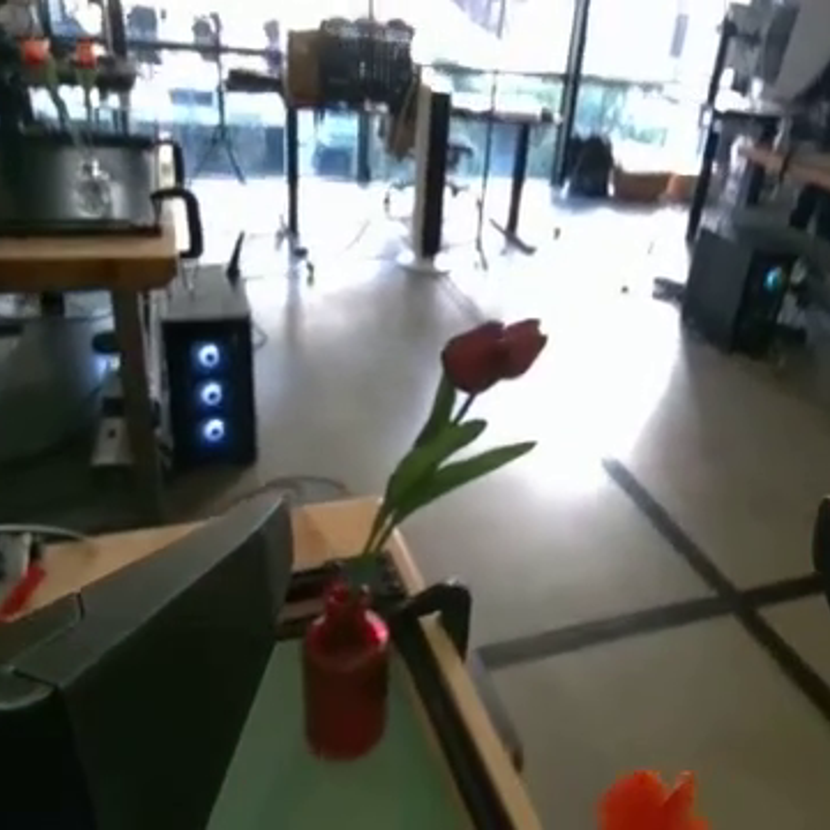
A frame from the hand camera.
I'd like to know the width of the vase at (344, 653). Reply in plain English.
Just about 55 millimeters.
